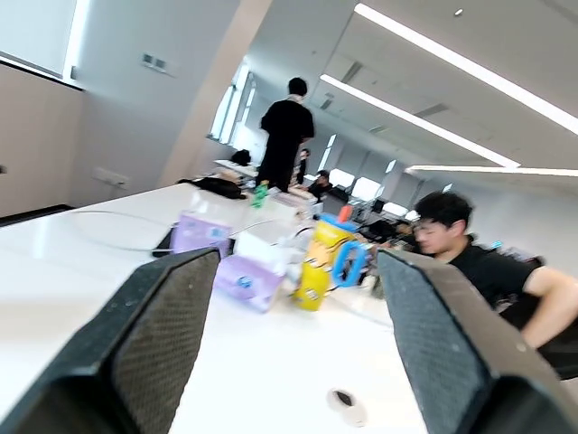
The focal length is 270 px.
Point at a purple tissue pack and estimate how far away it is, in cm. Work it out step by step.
Position in the image: (193, 234)
Edges: (174, 232), (228, 240)
Size in the image = √((228 - 174)² + (240 - 232)²) = 55 px
Real size ≈ 10.1 cm
Distance = focal length · real size / size in the image = 270 · 10.1 / 55 = 49.6 cm
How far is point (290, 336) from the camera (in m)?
0.470
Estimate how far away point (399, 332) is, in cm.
8.2
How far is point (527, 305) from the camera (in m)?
0.942
